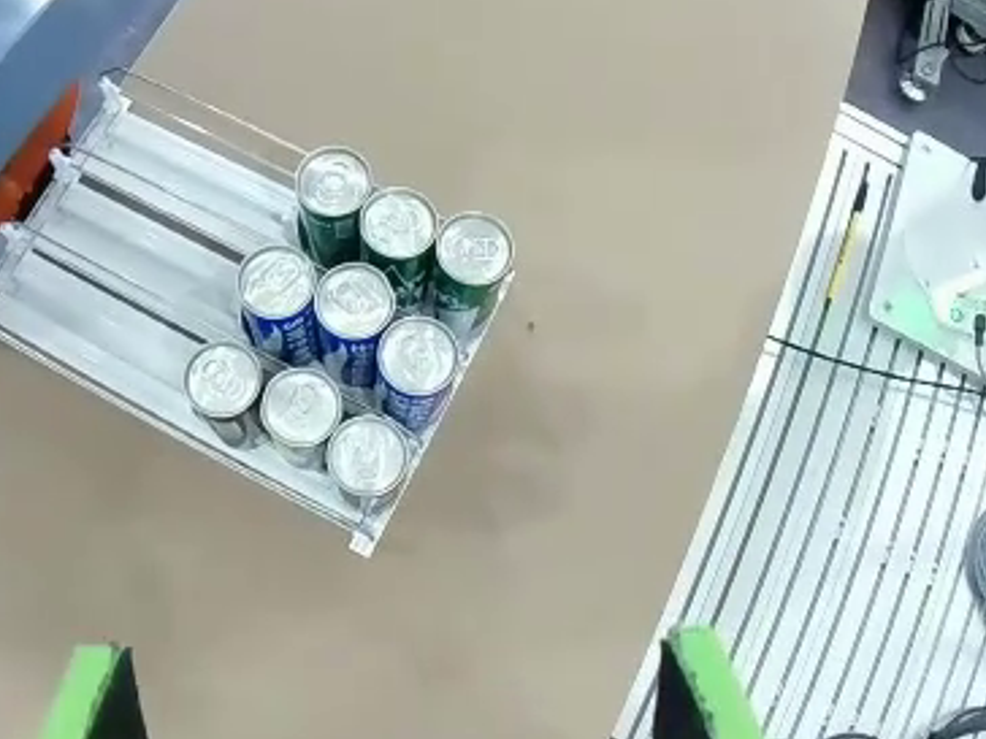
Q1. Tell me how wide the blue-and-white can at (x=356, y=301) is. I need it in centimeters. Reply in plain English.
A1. Just about 4.3 cm.

